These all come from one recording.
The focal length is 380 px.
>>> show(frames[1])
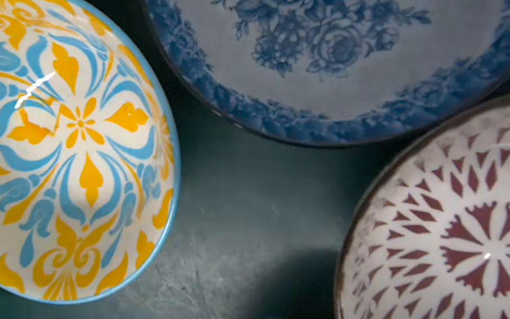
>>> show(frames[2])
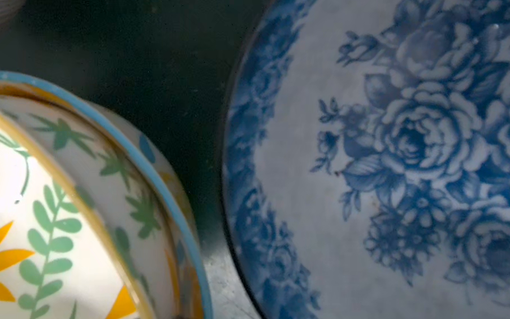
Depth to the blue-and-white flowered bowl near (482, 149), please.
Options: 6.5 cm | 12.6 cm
12.6 cm
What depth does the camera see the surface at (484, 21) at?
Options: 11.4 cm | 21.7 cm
11.4 cm
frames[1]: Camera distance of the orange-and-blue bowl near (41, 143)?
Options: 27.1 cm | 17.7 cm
17.7 cm
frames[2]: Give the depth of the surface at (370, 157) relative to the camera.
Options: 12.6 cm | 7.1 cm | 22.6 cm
12.6 cm
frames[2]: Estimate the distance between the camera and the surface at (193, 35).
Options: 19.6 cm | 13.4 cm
13.4 cm
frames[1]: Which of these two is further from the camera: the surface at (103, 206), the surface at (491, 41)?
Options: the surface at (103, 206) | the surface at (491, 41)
the surface at (103, 206)
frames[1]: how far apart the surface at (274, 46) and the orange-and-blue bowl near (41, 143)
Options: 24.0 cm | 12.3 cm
12.3 cm
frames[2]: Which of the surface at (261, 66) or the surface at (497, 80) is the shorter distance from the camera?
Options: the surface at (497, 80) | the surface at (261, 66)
the surface at (261, 66)
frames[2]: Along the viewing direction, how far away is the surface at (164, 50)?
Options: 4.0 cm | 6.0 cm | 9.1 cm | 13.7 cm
13.7 cm
